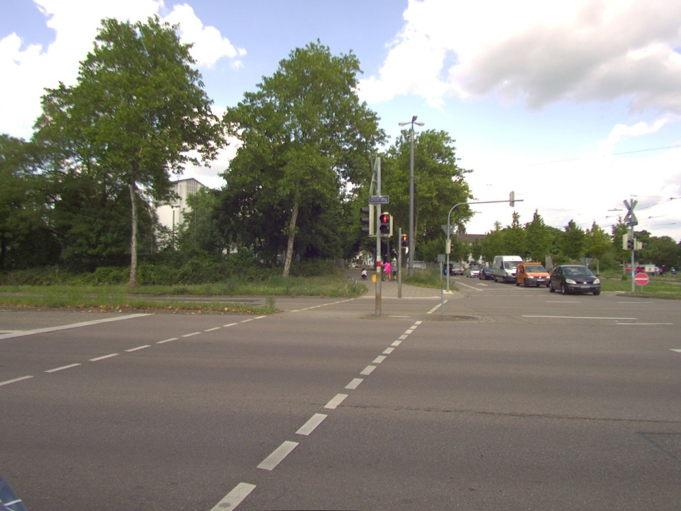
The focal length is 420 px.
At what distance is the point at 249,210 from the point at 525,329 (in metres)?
24.4

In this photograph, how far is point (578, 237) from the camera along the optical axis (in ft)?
183

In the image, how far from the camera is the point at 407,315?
12.2m

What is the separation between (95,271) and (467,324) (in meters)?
27.7

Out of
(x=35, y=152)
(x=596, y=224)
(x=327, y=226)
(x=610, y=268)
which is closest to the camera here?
(x=35, y=152)

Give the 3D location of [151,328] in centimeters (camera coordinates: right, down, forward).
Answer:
(-419, 158, 917)

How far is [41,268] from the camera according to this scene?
27.8 meters

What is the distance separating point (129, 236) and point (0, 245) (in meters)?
11.4

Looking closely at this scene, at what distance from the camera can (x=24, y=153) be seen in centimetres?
2358

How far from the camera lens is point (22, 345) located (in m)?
7.31

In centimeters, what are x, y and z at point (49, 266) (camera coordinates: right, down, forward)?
(-2028, 72, 2840)

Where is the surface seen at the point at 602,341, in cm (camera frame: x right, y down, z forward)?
(486, 155, 821)

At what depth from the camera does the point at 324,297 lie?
20016 mm

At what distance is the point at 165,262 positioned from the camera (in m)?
30.3

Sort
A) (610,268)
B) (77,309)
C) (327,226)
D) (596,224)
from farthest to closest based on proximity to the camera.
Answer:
(610,268)
(596,224)
(327,226)
(77,309)

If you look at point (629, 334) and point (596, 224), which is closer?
point (629, 334)

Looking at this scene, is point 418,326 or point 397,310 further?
point 397,310

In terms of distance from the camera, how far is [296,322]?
10.3 metres

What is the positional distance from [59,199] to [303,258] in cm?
2058

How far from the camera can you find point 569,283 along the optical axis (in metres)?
23.8

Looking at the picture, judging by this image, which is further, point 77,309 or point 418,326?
point 77,309

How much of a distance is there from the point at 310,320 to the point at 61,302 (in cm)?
785

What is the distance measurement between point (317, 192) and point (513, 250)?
107 ft
